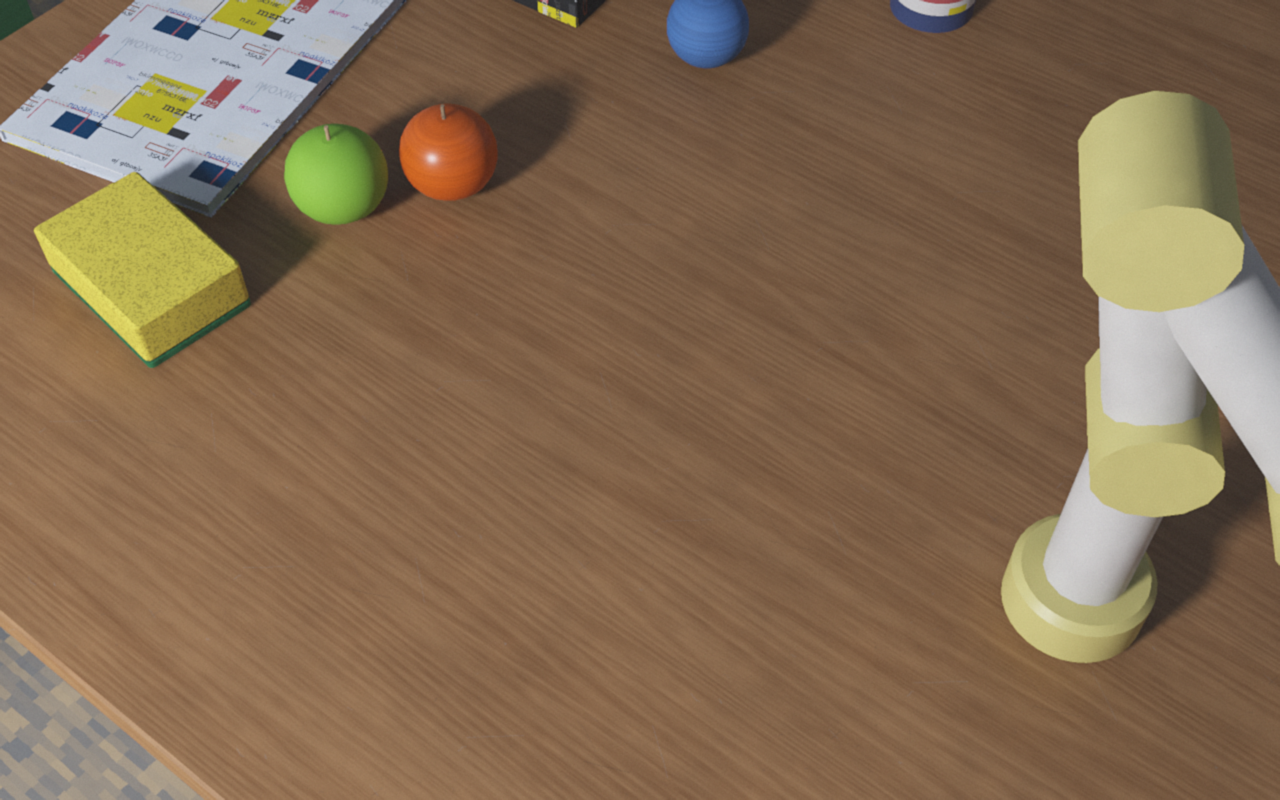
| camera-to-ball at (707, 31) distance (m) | 1.00 |
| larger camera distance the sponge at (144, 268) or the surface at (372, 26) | surface at (372, 26) |
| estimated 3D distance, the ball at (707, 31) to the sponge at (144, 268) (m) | 0.40 |
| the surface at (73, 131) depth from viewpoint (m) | 0.98 |
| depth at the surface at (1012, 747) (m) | 0.73 |
